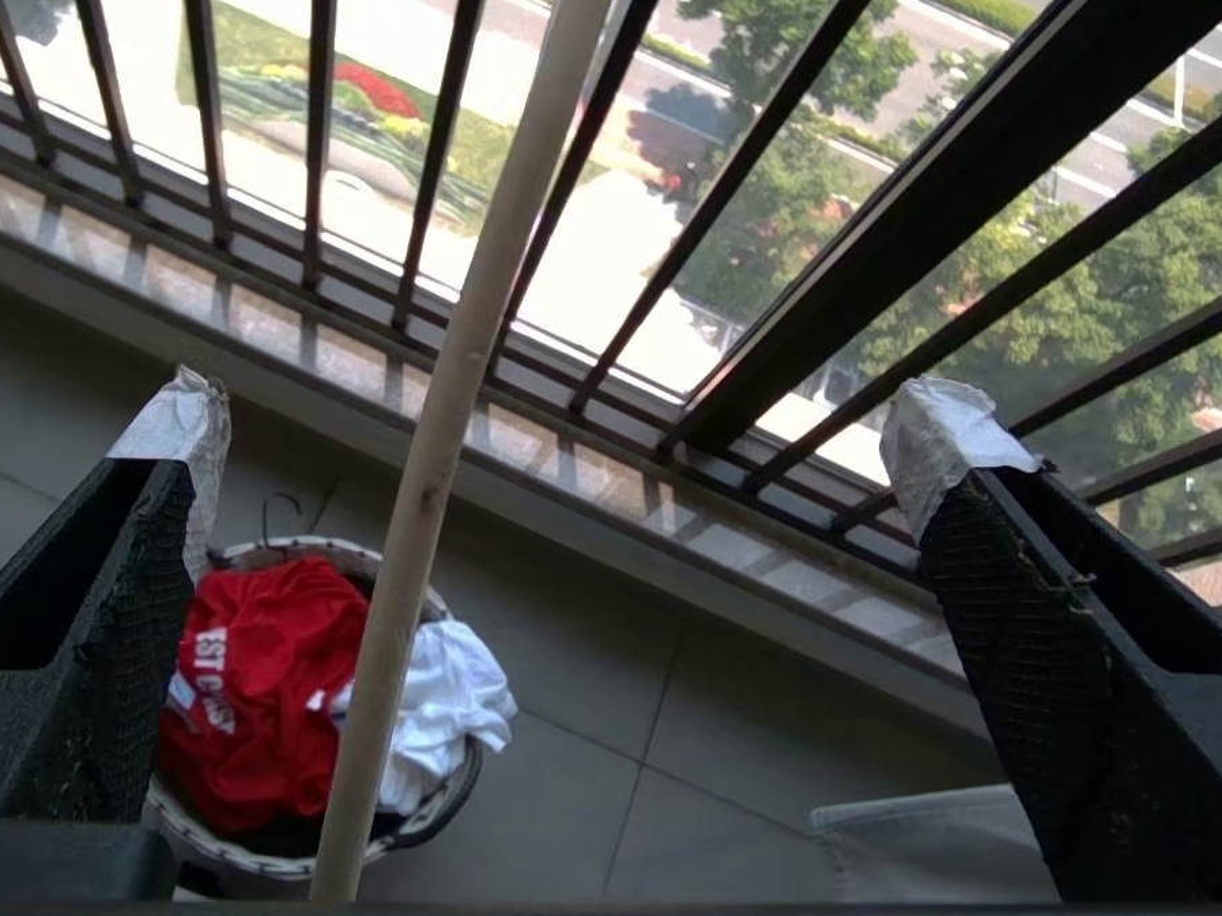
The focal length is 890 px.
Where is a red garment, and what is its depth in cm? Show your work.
Pixel: (276, 617)
Edges: (228, 831), (283, 565)
Apparent span = √((283 - 228)² + (831 - 565)²) = 272 px
True span ≈ 26.7 cm
Distance = focal length × true span / apparent span = 890 × 26.7 / 272 = 87.4 cm
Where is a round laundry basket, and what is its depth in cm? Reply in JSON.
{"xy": [197, 848], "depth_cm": 87.3}
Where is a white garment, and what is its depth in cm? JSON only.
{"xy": [459, 701], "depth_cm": 92.9}
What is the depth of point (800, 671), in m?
1.35
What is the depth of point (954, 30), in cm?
58.7
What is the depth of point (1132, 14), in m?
0.50
